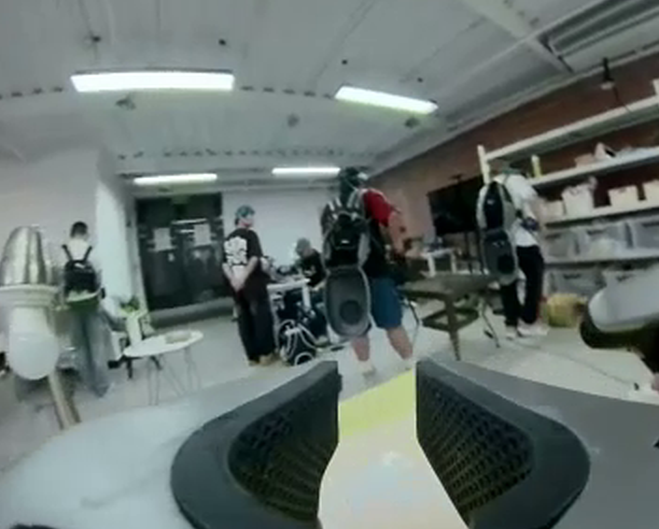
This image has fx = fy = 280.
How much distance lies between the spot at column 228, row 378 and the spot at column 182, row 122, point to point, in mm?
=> roughly 3171 mm
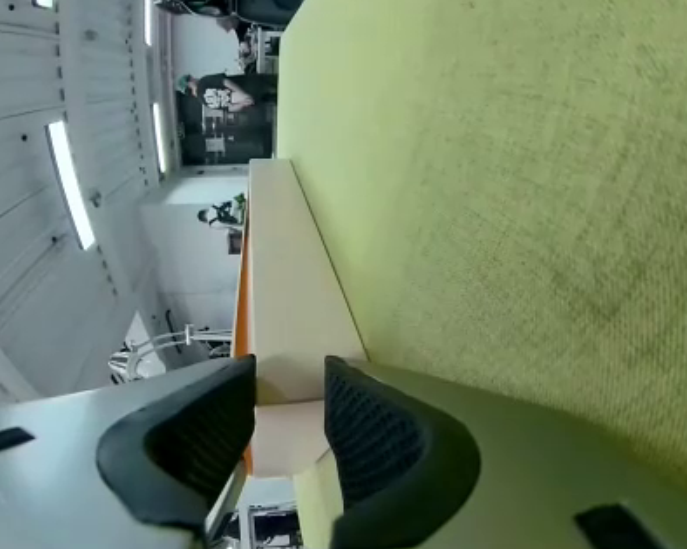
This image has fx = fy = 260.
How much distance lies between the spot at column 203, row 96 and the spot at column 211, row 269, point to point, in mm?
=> roughly 3291 mm
